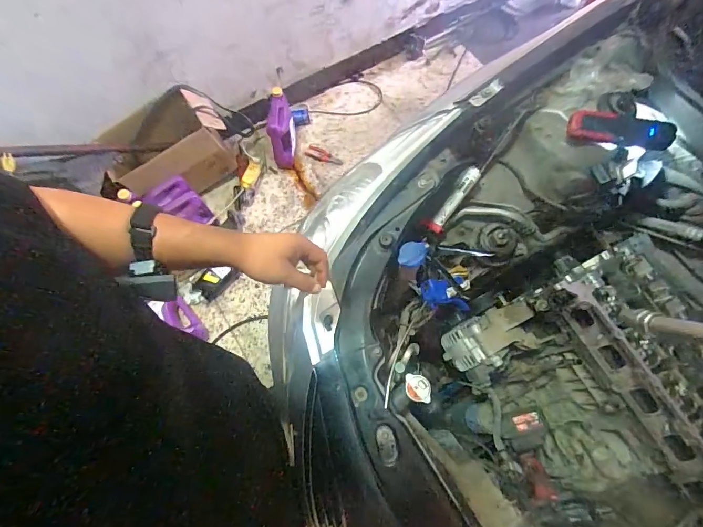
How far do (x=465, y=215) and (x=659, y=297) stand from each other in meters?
0.439

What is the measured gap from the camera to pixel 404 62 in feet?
6.430

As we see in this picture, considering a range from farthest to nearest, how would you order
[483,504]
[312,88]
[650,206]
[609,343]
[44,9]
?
[312,88] → [44,9] → [650,206] → [609,343] → [483,504]

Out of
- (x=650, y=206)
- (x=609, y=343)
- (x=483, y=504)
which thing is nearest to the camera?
(x=483, y=504)

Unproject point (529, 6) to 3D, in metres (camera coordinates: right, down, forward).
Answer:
(0.981, -1.421, 2.036)

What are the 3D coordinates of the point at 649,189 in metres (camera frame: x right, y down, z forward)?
(0.735, -0.182, 0.912)

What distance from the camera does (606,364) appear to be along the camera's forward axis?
2.545ft

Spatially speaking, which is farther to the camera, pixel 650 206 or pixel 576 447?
pixel 650 206

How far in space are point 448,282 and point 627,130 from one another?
442 mm

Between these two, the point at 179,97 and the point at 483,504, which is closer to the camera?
the point at 483,504

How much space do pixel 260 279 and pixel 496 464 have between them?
2.478 feet

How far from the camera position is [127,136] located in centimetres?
161.7

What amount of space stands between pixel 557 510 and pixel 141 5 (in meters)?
1.952

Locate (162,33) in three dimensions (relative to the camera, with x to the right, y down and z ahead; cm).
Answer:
(-71.7, -87.5, 140.2)

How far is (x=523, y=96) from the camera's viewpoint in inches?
30.16

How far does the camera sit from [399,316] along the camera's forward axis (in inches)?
34.12

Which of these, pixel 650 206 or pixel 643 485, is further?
pixel 650 206

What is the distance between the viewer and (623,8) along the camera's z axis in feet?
2.438

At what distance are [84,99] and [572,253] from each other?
1.878 m

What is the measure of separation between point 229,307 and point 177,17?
1117 millimetres

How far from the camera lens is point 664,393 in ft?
2.213

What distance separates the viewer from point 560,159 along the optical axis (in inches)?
30.23

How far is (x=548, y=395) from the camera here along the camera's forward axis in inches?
36.65
